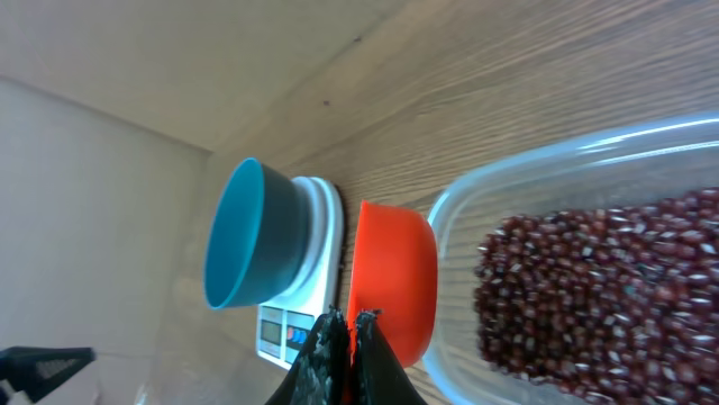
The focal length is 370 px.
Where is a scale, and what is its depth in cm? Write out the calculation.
Position in the image: (288, 314)
Edges: (279, 366), (328, 182)
Span in the image = sqrt((328 - 279)**2 + (366 - 182)**2) = 190 px
Actual span ~ 21.5 cm
Depth = focal length * actual span / span in the image = 370 * 21.5 / 190 = 41.9 cm
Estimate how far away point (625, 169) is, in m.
0.14
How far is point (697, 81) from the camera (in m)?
0.18
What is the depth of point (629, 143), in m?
0.13
